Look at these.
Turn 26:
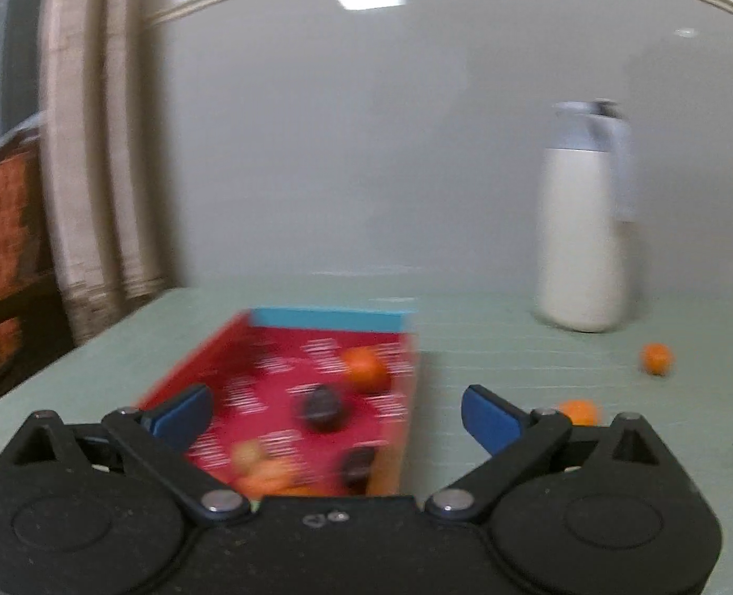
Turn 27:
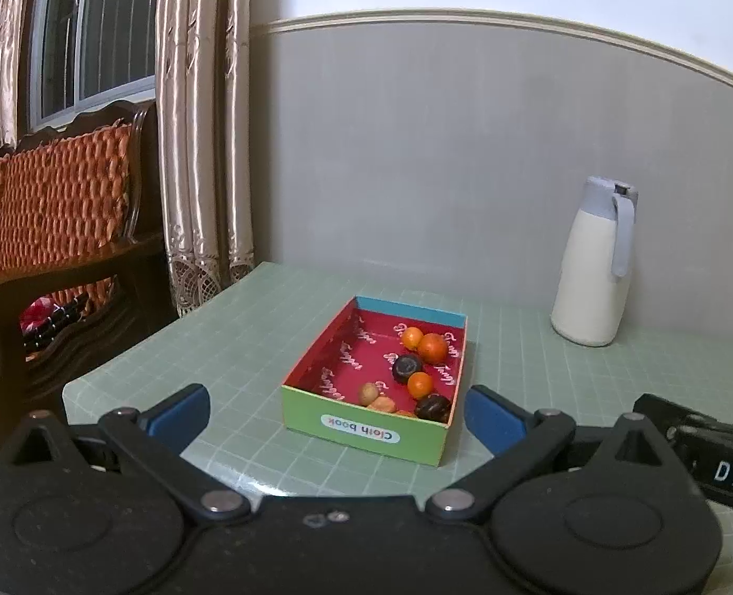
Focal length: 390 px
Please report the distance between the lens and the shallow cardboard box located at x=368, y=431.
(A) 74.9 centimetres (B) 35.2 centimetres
(B) 35.2 centimetres
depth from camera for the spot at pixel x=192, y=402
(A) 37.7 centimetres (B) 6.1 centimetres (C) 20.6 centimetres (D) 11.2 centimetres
(D) 11.2 centimetres
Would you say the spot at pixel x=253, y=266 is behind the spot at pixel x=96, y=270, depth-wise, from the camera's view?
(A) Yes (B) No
(A) Yes
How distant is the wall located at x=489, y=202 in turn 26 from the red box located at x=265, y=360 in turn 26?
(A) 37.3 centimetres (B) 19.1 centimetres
(A) 37.3 centimetres
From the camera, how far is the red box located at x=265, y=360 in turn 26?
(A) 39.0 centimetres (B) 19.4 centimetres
(A) 39.0 centimetres
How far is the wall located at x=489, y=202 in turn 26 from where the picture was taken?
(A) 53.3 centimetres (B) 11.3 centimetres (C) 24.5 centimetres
(A) 53.3 centimetres
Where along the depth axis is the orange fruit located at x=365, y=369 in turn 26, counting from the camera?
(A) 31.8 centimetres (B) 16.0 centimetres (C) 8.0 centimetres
(A) 31.8 centimetres
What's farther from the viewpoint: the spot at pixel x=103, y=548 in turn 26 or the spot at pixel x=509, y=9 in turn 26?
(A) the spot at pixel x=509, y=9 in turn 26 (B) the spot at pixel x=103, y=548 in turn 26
(A) the spot at pixel x=509, y=9 in turn 26
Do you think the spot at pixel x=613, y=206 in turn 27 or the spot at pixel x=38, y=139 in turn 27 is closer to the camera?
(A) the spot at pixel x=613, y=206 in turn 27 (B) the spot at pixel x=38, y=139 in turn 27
(A) the spot at pixel x=613, y=206 in turn 27
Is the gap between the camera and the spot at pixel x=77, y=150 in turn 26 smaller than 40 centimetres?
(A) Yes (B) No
(B) No
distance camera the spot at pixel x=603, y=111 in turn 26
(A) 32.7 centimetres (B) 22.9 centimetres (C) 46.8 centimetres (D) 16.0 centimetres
(A) 32.7 centimetres
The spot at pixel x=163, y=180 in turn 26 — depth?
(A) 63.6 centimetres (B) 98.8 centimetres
(A) 63.6 centimetres
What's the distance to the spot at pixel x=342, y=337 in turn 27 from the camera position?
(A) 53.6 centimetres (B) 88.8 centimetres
(A) 53.6 centimetres
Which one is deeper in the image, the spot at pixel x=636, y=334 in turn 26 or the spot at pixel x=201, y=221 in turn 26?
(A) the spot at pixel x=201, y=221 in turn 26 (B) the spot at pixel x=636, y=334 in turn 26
(A) the spot at pixel x=201, y=221 in turn 26
